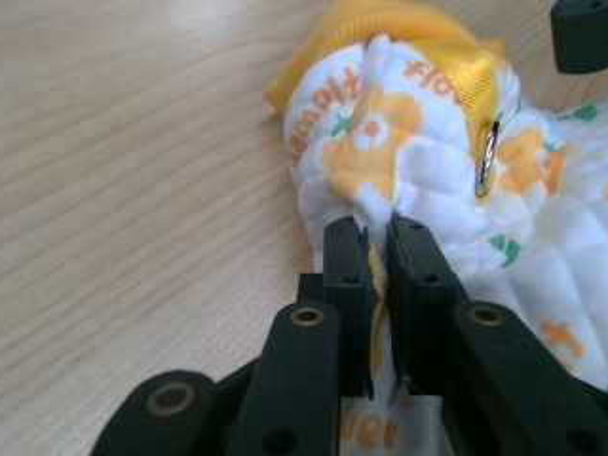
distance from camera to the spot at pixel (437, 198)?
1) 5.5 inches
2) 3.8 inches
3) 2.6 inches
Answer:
2)
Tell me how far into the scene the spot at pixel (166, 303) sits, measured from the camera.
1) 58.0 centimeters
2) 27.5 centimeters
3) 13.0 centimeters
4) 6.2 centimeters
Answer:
3)
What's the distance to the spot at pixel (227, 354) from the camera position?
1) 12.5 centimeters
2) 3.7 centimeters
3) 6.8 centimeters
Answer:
1)
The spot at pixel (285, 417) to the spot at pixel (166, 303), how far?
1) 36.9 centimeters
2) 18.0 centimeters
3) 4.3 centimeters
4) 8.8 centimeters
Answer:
4)
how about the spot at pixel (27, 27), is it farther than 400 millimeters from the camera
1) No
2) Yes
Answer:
1)
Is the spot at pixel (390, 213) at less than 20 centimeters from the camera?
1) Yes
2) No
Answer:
1)
